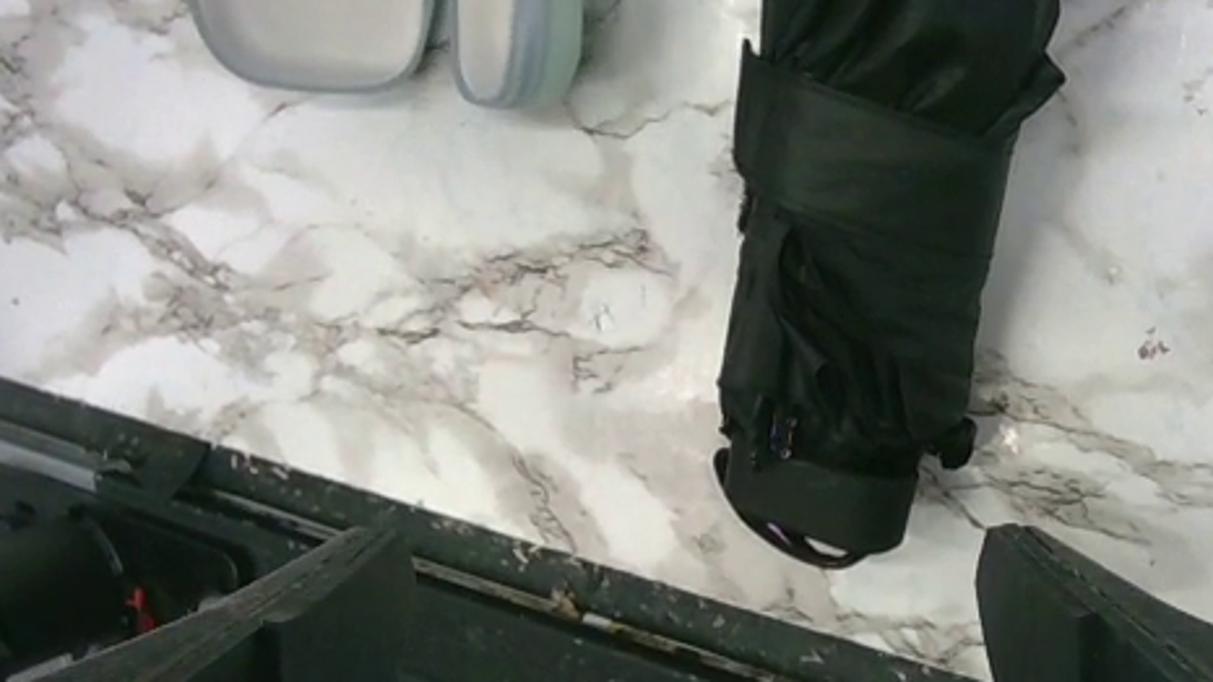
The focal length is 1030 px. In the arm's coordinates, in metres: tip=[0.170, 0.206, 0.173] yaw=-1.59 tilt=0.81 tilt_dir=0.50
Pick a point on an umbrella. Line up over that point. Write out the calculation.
Umbrella: pixel (894, 81)
Where the gripper would land: (950, 407)
Gap right in the picture ≈ -0.008 m
Gap up in the picture ≈ 0.079 m
Picture right, in the arm's axes = (cos(yaw), sin(yaw)) = (cos(-1.59), sin(-1.59)) = (-0.019, -1.000)
Picture up, in the arm's axes = (-sin(yaw), cos(yaw)) = (1.000, -0.019)
Move = gap right × picture right + gap up × picture up = -0.008 × (-0.019, -1.000) + 0.079 × (1.000, -0.019) = (0.079, 0.006) m
Goal = tip + move = (0.170, 0.206) + (0.079, 0.006) = (0.249, 0.212) m
Length of the move = √(0.079² + 0.006²) = 0.079 m
Lined up to begin with (within 0.02 m)? 0.079 ≥ 0.02, so no
